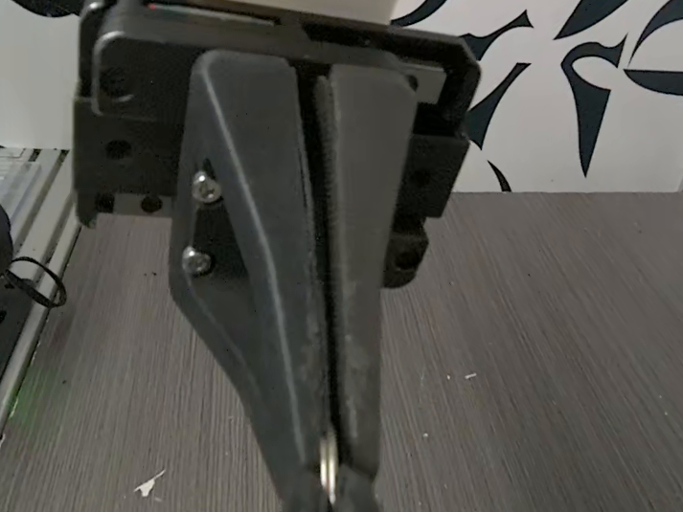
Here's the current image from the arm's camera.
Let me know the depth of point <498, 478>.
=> 0.460 m
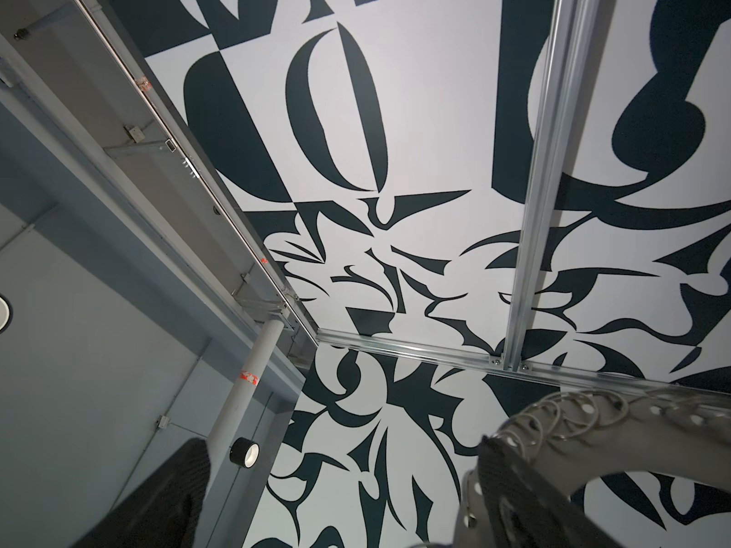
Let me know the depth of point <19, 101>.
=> 1.328 m
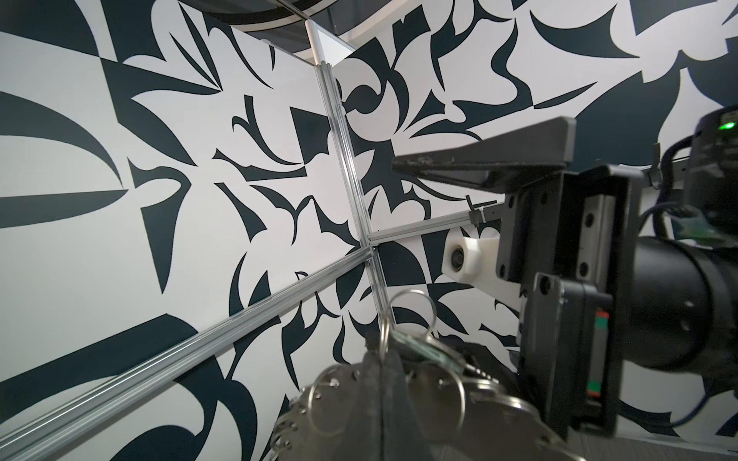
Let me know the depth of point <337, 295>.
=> 0.655 m
